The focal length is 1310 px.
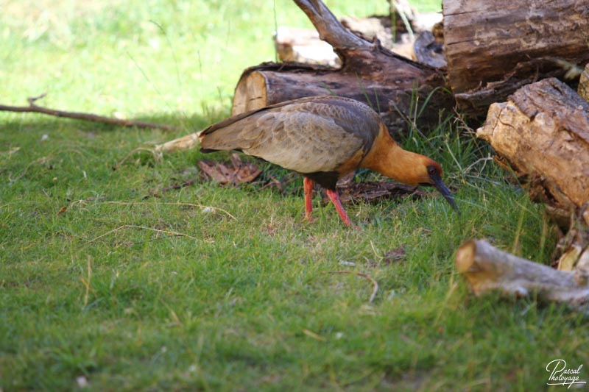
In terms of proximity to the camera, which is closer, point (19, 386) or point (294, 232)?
point (19, 386)

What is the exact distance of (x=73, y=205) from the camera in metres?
10.3

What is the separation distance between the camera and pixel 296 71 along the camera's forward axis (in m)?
11.7

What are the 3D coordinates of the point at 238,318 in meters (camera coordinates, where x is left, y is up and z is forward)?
(0.29, -0.63, 6.75)

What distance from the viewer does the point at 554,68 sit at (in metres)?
9.85

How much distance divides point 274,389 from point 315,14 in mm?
6346

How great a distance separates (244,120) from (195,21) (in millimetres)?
11102

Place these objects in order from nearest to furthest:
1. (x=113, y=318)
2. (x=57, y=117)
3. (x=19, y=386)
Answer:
(x=19, y=386) → (x=113, y=318) → (x=57, y=117)

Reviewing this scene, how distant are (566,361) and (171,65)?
1317 cm

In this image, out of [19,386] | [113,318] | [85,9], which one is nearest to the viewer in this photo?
[19,386]

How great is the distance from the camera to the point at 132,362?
19.4 feet

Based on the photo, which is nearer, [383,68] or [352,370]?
[352,370]

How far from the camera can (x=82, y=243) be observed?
352 inches

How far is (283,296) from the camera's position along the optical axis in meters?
7.30

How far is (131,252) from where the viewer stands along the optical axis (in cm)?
861

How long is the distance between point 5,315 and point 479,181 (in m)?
4.72

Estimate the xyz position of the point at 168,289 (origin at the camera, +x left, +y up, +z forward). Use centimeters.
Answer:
(71, -52, 732)

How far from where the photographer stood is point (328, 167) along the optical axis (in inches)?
383

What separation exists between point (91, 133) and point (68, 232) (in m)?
4.94

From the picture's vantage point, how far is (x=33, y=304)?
6988 millimetres

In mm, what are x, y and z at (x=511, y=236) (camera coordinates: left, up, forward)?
(-1331, -249, 8047)

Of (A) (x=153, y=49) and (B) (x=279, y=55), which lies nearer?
(B) (x=279, y=55)

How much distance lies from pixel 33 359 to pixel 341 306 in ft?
5.96
